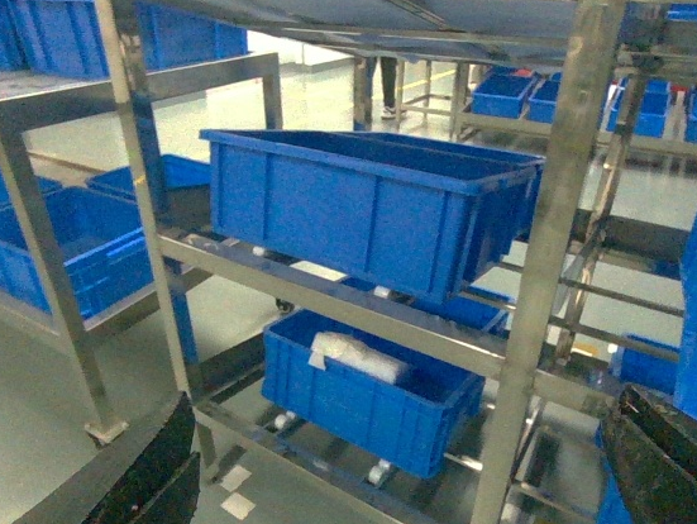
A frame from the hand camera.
[request] Depth check: which is nearer the camera, the point at <424, 462> or the point at <507, 444>?
a. the point at <507, 444> b. the point at <424, 462>
[reply] a
[request] The point at <605, 239> — depth?
a. 47.6 inches b. 32.8 inches
[reply] a
[request] how far away is the point at <184, 74> from the camera in this shot
a. 9.5 inches b. 46.0 inches c. 27.2 inches d. 16.1 inches
[reply] b
[request] How far is the point at <485, 472> from me, looking through this camera?
a. 10.8 inches b. 17.2 inches c. 27.2 inches
[reply] c
